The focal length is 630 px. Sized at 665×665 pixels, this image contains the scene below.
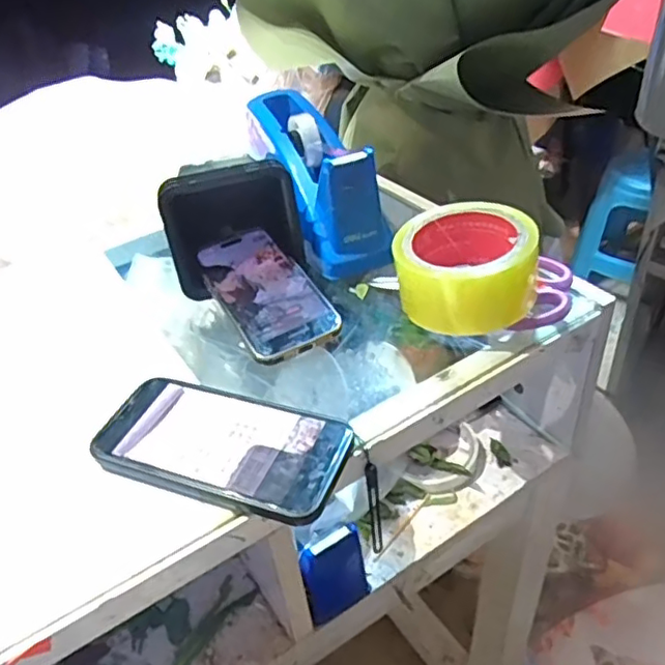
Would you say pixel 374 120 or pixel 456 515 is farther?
pixel 374 120

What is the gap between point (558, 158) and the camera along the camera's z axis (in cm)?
219.2

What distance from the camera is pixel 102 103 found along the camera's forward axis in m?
1.081

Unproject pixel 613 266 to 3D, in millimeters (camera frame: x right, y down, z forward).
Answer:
(752, -176, 1678)

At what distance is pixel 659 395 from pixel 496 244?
2.065ft

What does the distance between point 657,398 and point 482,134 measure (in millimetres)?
516

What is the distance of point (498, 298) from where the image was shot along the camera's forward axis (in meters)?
0.429

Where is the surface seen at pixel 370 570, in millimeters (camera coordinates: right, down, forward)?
(31, 192, 507)

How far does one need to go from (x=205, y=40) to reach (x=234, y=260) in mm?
1057

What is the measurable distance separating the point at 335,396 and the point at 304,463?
0.134 meters

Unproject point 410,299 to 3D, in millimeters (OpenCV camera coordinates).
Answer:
(57, -24, 456)

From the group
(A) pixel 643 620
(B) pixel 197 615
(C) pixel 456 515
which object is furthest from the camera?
(A) pixel 643 620

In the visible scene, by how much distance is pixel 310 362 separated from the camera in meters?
0.507

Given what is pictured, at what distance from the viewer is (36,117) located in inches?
39.57

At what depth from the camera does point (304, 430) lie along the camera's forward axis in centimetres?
39.4

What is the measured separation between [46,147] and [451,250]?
76.7 centimetres

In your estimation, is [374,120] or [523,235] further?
[374,120]

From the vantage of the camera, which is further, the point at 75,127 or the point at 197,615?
the point at 75,127

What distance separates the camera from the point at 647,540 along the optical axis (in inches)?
42.55

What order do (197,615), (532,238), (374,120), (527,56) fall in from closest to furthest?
(532,238) → (197,615) → (527,56) → (374,120)

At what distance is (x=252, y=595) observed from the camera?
1.633ft

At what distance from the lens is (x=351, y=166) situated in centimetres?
49.8

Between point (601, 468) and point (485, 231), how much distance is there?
11.22 inches
